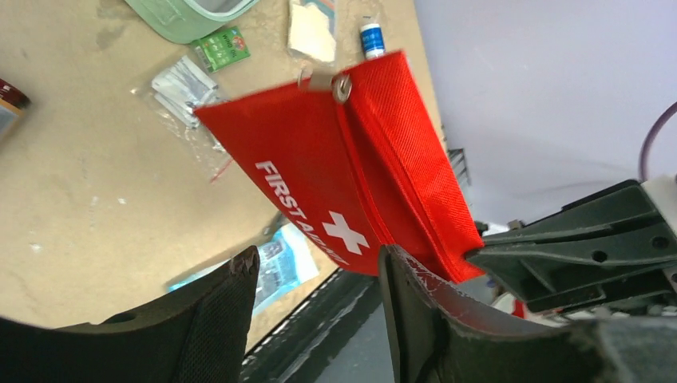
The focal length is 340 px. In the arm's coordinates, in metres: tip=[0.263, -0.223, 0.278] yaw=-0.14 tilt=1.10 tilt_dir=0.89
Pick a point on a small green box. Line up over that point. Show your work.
Small green box: at (222, 49)
Where the gripper would land: (141, 228)
Offset right in the image ≈ 0.067 m
Offset up in the image ≈ 0.193 m
Image right, in the arm's axes = (cos(yaw), sin(yaw)) = (cos(-0.14), sin(-0.14)) = (0.990, -0.140)
Image up, in the arm's axes = (-sin(yaw), cos(yaw)) = (0.140, 0.990)
Move = offset right · image right + offset up · image up = 0.067 · (0.990, -0.140) + 0.193 · (0.140, 0.990) = (0.093, 0.182) m
Target = tip + move = (0.263, -0.223) + (0.093, 0.182) = (0.356, -0.041) m
Distance to move = √(0.093² + 0.182²) = 0.204 m
Lined up already (within 0.02 m)? 0.204 ≥ 0.02, so no
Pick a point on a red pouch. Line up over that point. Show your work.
Red pouch: at (337, 149)
Where the gripper would land: (141, 228)
Offset right in the image ≈ 0.010 m
Offset up in the image ≈ 0.047 m
Image right, in the arm's axes = (cos(yaw), sin(yaw)) = (cos(-0.14), sin(-0.14)) = (0.990, -0.140)
Image up, in the arm's axes = (-sin(yaw), cos(yaw)) = (0.140, 0.990)
Move = offset right · image right + offset up · image up = 0.010 · (0.990, -0.140) + 0.047 · (0.140, 0.990) = (0.016, 0.045) m
Target = tip + move = (0.263, -0.223) + (0.016, 0.045) = (0.279, -0.178) m
Distance to move = √(0.016² + 0.045²) = 0.048 m
Lined up already (within 0.02 m)? 0.048 ≥ 0.02, so no
